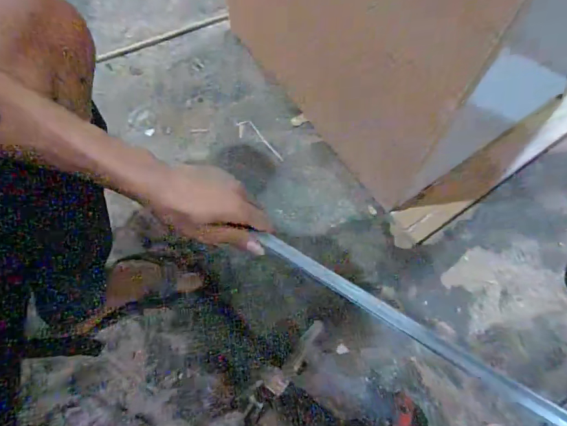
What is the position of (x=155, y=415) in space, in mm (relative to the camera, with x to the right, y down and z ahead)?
(-188, 299, 578)

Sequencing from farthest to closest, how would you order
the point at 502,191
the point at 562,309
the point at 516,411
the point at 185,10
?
the point at 185,10 → the point at 502,191 → the point at 562,309 → the point at 516,411

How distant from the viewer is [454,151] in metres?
0.718

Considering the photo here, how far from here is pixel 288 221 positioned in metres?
0.703

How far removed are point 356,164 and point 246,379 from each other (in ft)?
1.369

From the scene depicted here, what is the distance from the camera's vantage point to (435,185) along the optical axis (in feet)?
2.287

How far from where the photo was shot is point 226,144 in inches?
30.05

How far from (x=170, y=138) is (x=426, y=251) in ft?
1.686

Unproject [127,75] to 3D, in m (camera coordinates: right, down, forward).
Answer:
(-0.321, -0.282, 0.823)

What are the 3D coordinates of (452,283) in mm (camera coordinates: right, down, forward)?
(278, 117, 636)

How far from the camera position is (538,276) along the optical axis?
2.108ft

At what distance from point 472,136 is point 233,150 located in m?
0.451

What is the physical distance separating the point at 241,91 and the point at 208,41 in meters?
0.146

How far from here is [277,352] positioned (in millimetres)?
620

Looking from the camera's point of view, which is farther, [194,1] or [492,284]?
[194,1]

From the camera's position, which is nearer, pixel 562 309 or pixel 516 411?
pixel 516 411

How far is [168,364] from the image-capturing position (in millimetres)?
610

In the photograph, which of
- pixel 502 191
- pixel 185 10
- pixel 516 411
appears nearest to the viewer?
pixel 516 411

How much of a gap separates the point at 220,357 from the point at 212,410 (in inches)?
2.97

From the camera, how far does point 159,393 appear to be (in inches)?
23.28

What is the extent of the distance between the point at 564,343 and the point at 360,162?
1.460 ft

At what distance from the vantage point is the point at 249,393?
59.2 cm

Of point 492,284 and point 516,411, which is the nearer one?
point 516,411
